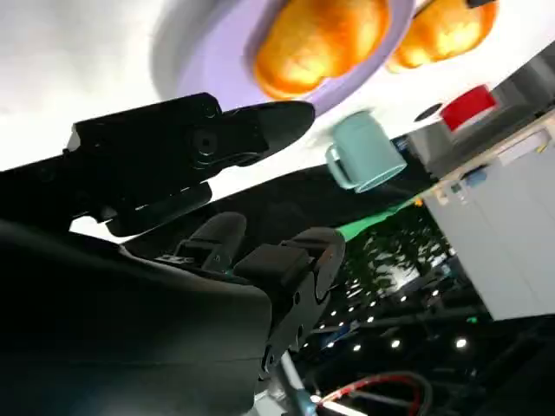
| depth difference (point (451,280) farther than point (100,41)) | 4.25 m. |
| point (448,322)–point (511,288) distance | 2.62 m. |
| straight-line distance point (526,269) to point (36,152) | 2.47 m. |
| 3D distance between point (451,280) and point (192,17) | 4.94 m. |
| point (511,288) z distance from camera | 2.14 m. |
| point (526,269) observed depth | 2.02 m. |
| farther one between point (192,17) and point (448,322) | Point (448,322). |
